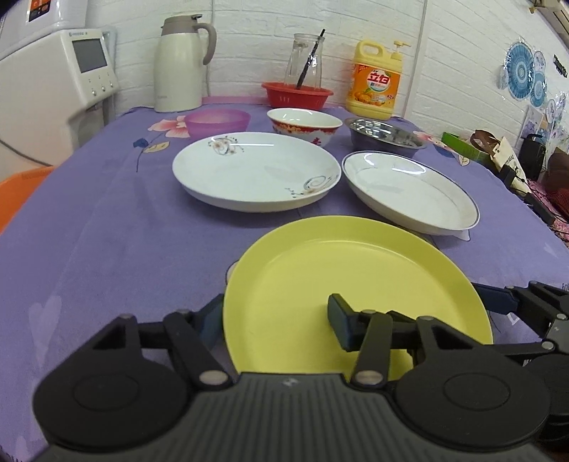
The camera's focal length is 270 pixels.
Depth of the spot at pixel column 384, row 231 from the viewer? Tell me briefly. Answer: 207 mm.
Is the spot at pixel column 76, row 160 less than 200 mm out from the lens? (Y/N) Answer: N
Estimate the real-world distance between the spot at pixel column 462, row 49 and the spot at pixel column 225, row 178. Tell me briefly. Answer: Around 1042 mm.
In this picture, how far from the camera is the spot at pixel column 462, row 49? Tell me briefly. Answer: Depth: 662 mm.
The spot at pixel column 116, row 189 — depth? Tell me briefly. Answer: Around 251 mm.
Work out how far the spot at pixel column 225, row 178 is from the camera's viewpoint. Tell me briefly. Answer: About 285 mm from the camera.
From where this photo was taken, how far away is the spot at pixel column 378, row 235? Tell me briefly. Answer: I'd estimate 208 mm.
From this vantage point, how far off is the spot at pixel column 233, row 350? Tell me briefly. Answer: Depth: 116 mm.
